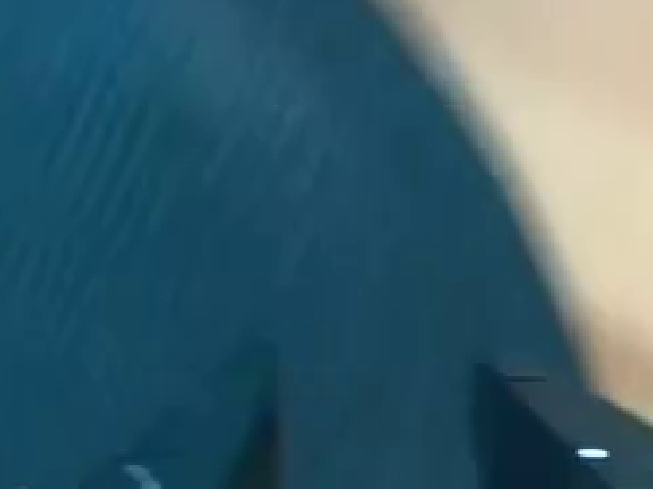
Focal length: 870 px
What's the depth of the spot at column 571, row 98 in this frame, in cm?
I'd estimate 14.9 cm.
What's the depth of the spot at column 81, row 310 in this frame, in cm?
14.7 cm or so.
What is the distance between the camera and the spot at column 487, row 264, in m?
The depth is 0.148 m.
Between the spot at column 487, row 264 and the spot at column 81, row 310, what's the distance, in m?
I'd say 0.069 m.
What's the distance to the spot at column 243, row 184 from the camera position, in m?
Somewhere near 0.148 m.
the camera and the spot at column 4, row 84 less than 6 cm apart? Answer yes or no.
No
